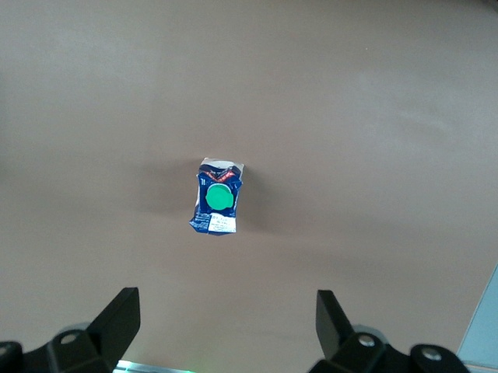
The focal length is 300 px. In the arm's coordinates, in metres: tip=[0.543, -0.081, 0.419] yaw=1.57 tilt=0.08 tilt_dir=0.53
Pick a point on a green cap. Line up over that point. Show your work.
Green cap: at (219, 196)
Going straight down, the gripper lands at: (233, 202)
Error right in the image ≈ -0.018 m
Error up in the image ≈ 0.009 m
Image right, in the arm's axes = (cos(yaw), sin(yaw)) = (cos(1.57), sin(1.57)) = (0.001, 1.000)
Image up, in the arm's axes = (-sin(yaw), cos(yaw)) = (-1.000, 0.001)
Move = error right * image right + error up * image up = -0.018 * (0.001, 1.000) + 0.009 * (-1.000, 0.001) = (-0.009, -0.018) m
Goal = tip + move = (0.543, -0.081) + (-0.009, -0.018) = (0.534, -0.099) m
Distance to move = sqrt((-0.009)^2 + (-0.018)^2) = 0.02012 m
Already lined up (within 0.02 m)? 0.02012 >= 0.02, so no
